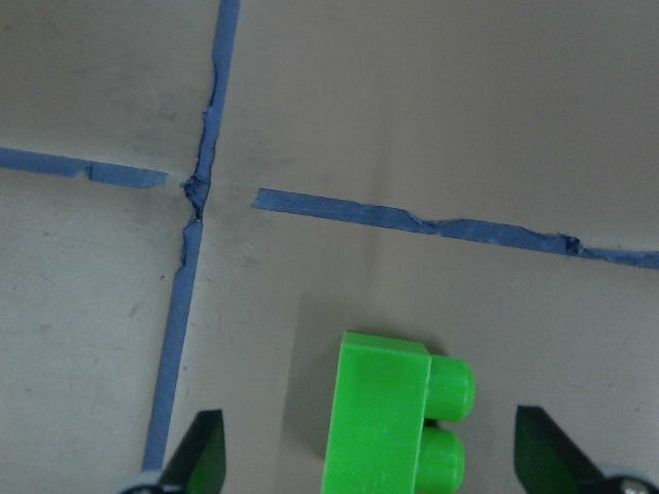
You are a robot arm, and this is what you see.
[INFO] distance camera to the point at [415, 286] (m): 0.226
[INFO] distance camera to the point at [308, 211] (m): 0.230
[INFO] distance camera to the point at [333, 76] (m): 0.229
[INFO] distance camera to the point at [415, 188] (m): 0.226
